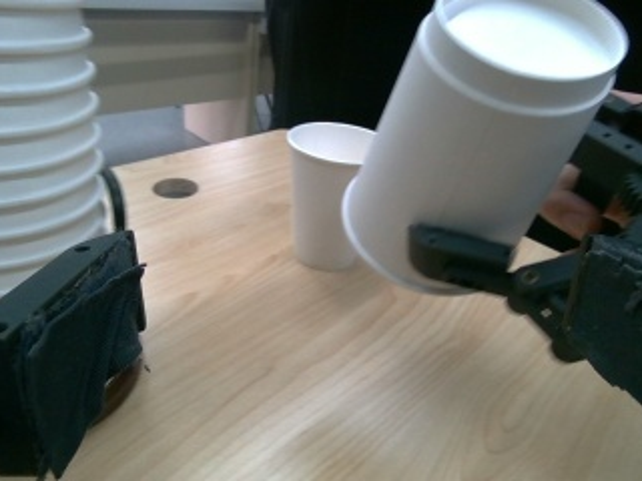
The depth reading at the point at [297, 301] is 34.9 cm.
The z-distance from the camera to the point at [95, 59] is 145.3 cm.
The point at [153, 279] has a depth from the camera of 34.9 cm.
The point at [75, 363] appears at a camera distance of 6.8 cm.
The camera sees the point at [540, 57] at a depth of 13.7 cm.
